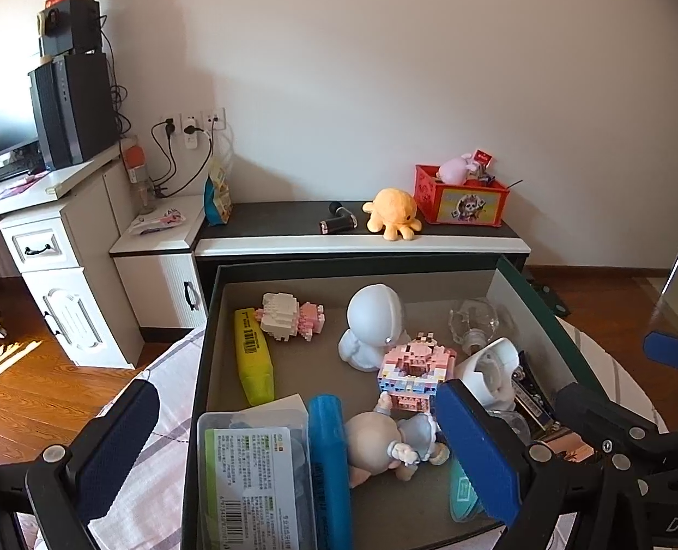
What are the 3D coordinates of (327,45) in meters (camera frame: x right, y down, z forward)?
(-0.013, -0.803, 0.977)

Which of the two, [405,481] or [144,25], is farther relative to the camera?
[144,25]

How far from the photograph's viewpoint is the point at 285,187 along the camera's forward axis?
1.25 meters

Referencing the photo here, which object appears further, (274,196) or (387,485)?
(274,196)

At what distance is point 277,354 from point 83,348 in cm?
109.9

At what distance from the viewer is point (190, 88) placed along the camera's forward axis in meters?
0.98

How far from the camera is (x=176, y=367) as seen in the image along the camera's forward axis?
245 mm

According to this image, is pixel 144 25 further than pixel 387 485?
Yes

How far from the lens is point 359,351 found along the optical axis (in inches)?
9.80

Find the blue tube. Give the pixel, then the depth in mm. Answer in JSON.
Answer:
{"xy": [330, 477], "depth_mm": 155}

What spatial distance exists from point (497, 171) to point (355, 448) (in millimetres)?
1448

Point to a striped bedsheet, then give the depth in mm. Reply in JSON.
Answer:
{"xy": [139, 515], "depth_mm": 140}

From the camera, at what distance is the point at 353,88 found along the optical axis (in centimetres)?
107.8

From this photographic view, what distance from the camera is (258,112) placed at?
108.1cm

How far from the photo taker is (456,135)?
1.22 meters

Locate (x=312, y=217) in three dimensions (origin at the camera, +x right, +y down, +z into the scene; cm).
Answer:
(-9.1, -20.2, 116.4)

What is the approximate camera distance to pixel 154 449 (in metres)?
0.18

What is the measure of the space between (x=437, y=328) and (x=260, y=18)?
45.37 inches

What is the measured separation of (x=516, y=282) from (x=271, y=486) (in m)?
0.27
